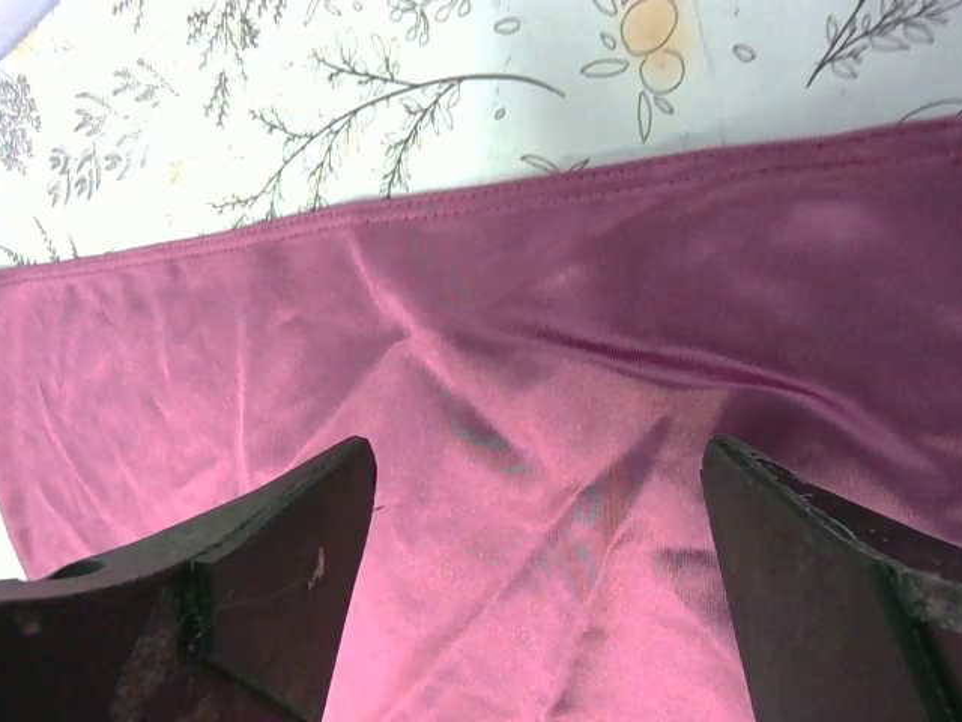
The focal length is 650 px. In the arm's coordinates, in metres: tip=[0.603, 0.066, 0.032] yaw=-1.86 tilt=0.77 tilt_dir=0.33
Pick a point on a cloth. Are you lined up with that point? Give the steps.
Cloth: pixel (541, 327)
Spot straight below the gripper: (585, 416)
Error right in the picture ≈ -0.012 m
Error up in the picture ≈ 0.023 m
Picture right, in the arm's axes = (cos(yaw), sin(yaw)) = (cos(-1.86), sin(-1.86)) = (-0.285, -0.958)
Picture up, in the arm's axes = (-sin(yaw), cos(yaw)) = (0.958, -0.285)
Move = error right × picture right + error up × picture up = -0.012 × (-0.285, -0.958) + 0.023 × (0.958, -0.285) = (0.025, 0.005) m
Target = tip + move = (0.603, 0.066) + (0.025, 0.005) = (0.628, 0.071) m
Length of the move = √(0.025² + 0.005²) = 0.025 m
Lined up (within 0.02 m)? 0.025 ≥ 0.02, so no
